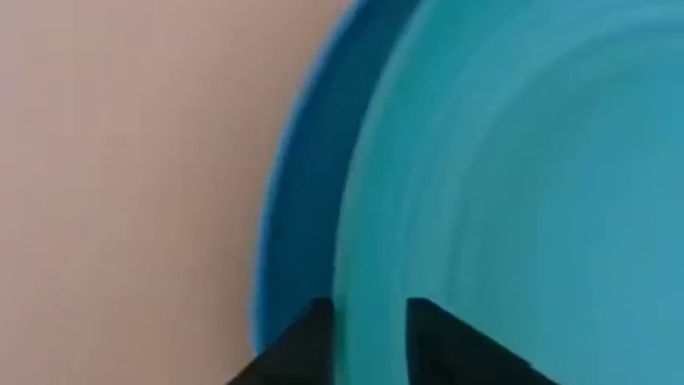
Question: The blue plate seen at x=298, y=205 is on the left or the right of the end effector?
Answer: left

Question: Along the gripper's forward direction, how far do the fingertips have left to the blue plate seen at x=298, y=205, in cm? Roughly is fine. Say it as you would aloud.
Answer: two centimetres

